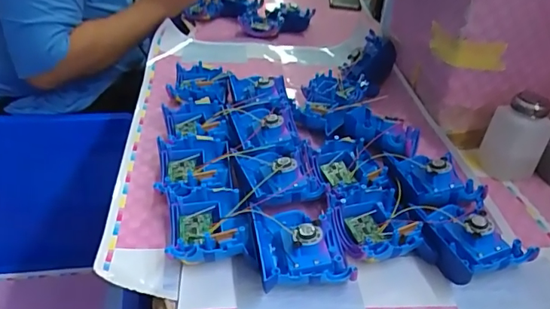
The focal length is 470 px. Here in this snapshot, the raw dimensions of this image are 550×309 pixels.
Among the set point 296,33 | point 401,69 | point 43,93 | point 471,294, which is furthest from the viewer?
point 296,33

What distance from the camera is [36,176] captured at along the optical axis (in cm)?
84.9

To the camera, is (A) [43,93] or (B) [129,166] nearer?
(B) [129,166]

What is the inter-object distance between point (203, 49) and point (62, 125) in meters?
0.273

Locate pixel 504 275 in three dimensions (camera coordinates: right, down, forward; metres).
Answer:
(0.215, 0.113, 0.439)

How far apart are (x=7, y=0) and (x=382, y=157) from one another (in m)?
0.593

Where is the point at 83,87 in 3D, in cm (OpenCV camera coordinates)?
(-36.7, -12.9, 89.6)

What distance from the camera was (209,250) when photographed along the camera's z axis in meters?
0.401

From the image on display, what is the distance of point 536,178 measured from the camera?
0.582 meters

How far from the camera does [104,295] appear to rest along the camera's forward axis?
0.976 m

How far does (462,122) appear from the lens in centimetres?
60.7

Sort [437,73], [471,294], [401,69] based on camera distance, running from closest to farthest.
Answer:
[471,294] → [437,73] → [401,69]

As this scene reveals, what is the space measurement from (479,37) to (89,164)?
0.666 meters

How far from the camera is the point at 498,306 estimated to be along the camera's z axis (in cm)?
41.4

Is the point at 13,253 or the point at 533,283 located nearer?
the point at 533,283

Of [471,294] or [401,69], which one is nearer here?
[471,294]

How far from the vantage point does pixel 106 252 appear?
428mm

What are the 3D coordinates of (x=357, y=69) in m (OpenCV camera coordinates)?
(0.128, -0.132, 0.728)

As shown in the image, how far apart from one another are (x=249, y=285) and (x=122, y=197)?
0.173 meters

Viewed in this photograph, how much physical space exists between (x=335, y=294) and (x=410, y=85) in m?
0.377

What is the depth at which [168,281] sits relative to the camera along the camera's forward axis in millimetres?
410

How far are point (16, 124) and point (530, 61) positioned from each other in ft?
2.562

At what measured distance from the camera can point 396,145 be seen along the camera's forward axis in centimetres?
54.6
